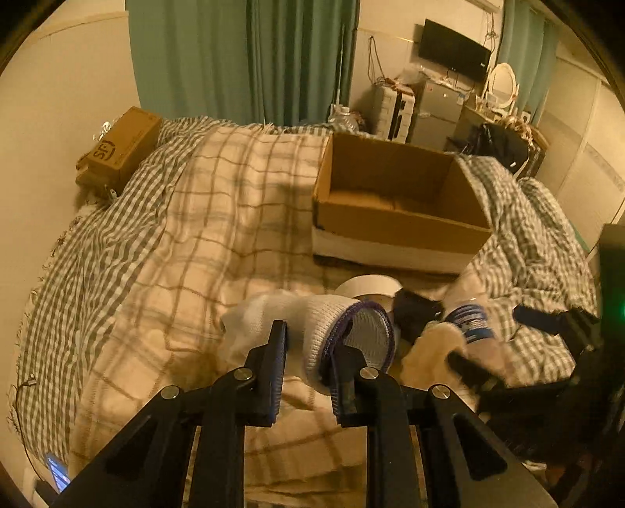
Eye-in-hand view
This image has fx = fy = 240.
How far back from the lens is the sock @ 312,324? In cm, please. About 10.4 cm from the camera.
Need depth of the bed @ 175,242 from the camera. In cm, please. I'd estimate 31.3 cm.
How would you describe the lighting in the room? Dim, with a warm yellowish tint
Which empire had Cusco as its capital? The Inca Empire
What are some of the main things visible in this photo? Bed, cardboard boxes, curtains, television, black gripper
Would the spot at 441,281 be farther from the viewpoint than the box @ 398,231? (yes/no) yes
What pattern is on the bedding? Checks and plaid
